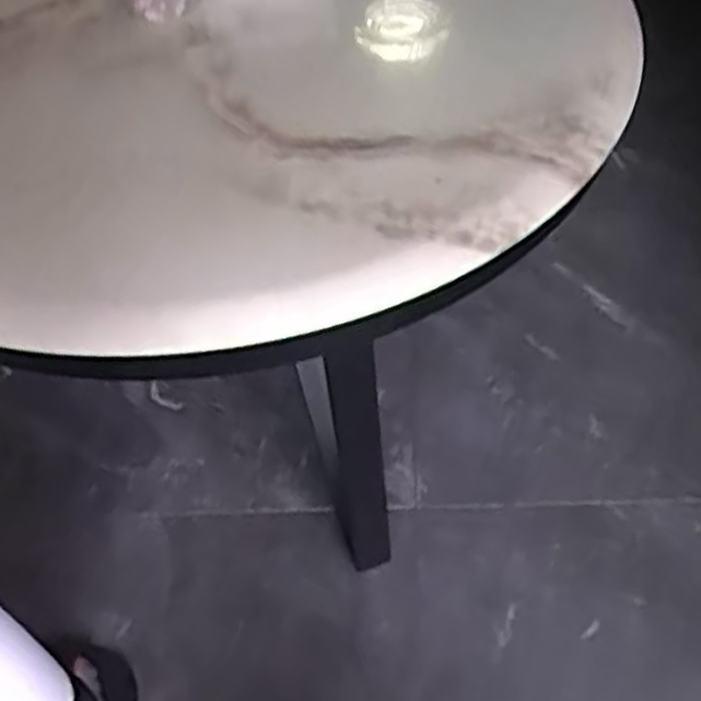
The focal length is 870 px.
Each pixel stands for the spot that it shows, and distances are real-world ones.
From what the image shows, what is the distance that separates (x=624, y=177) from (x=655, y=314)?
23.1cm

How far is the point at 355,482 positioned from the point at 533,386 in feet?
1.138

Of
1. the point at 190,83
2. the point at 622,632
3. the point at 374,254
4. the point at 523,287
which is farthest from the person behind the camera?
the point at 523,287

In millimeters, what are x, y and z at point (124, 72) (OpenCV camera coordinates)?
(-230, -282, 876)

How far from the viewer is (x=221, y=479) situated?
3.596 feet

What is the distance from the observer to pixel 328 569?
977 millimetres

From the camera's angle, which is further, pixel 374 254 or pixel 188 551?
pixel 188 551

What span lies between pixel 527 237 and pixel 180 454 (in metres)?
0.617

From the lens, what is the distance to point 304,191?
2.376 feet

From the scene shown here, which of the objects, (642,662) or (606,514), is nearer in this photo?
(642,662)

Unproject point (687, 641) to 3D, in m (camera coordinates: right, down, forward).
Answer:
(0.354, 0.306, 0.913)

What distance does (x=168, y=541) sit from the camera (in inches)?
41.48

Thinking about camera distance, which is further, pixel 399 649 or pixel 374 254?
pixel 399 649

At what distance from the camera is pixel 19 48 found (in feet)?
2.997

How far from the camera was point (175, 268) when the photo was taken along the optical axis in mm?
683

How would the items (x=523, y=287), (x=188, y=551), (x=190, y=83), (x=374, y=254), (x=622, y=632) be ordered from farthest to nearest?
(x=523, y=287) > (x=188, y=551) > (x=622, y=632) > (x=190, y=83) > (x=374, y=254)

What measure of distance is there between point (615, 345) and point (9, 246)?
778mm

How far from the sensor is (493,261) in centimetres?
67.1

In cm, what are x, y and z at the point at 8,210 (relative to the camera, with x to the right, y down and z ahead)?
(-28.9, -11.9, 73.9)

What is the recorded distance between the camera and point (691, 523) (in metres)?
0.991

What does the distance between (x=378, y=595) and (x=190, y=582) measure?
224 mm

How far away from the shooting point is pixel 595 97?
76.9 cm

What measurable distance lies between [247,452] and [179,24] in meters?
0.522
